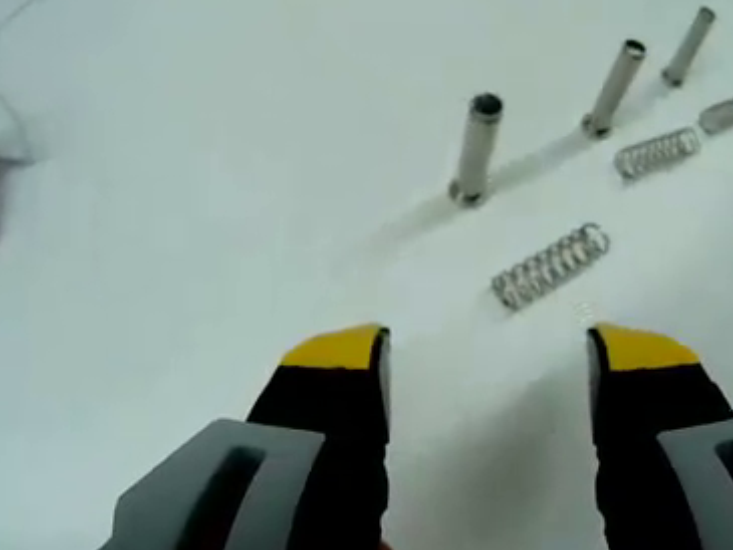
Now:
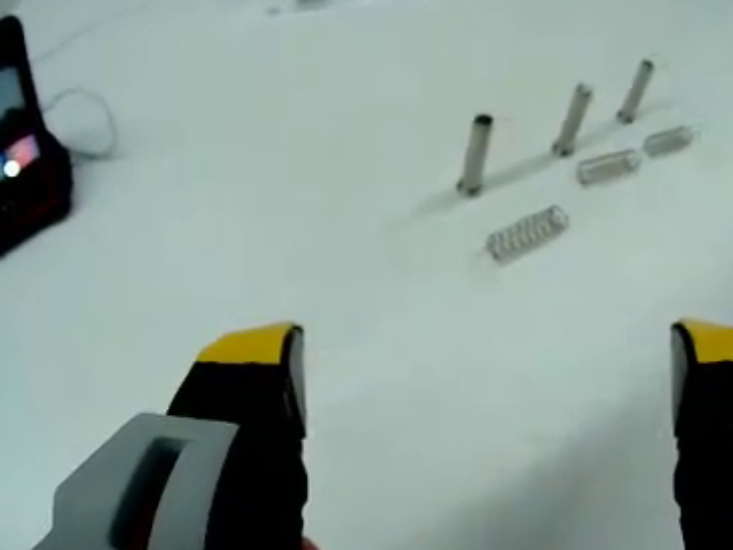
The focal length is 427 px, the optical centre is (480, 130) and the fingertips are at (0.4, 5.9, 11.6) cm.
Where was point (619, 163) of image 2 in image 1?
[672, 147]
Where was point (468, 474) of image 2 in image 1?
out of view
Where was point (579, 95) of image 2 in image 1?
[628, 53]
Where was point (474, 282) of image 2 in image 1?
[481, 336]
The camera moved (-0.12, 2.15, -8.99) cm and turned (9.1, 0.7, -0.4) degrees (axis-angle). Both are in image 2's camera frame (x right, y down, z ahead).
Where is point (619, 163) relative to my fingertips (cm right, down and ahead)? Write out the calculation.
Match in image 1: (672, 147)
Lens distortion: small
Without the rotation = (672, 147) rotated by (-9.1, -0.7, 0.4) degrees = (669, 217)
Disparity in y = 217 - 163 = 54 px
Pixels from centre = 217 - 130 = 87 px
Depth = (focal length · move down - pixels from centre · move ahead) / disparity = (427 · 2.15 - 87 · (-8.99)) / 54 = (918.05 - (-782.13)) / 54 = 1700.18 / 54 = 31.5 cm
Right of the camera ≈ 10.7 cm
Down from the camera ≈ 2.6 cm
From the fingertips = (right, down, depth) - fingertips = (10.7, 2.6, 31.5) - (0.4, 5.9, 11.6) = (10.3, -3.3, 19.9) cm
Is that point where the fingertips would close? no
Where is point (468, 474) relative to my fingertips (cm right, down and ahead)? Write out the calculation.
Match in image 1: out of view, so can't triangulate
Depth ≈ 14.1 cm
Right of the camera ≈ -0.5 cm
Down from the camera ≈ 15.0 cm
From the fingertips = (right, down, depth) - fingertips = (-0.5, 15.0, 14.1) - (0.4, 5.9, 11.6) = (-0.9, 9.1, 2.5) cm
Is that point where the fingertips would close? no
